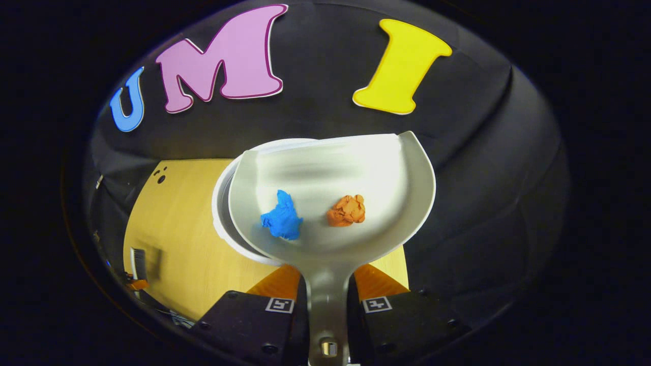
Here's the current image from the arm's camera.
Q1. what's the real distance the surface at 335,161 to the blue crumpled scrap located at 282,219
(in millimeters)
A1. roughly 90 mm

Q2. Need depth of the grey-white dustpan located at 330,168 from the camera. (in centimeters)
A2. I'd estimate 17.6 cm.

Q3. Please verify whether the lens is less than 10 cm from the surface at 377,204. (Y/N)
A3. N

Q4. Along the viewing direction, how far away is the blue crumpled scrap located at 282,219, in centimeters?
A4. Its depth is about 16.1 cm.

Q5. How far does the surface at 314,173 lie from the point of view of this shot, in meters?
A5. Its depth is about 0.180 m.

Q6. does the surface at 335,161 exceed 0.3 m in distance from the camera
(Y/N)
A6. N

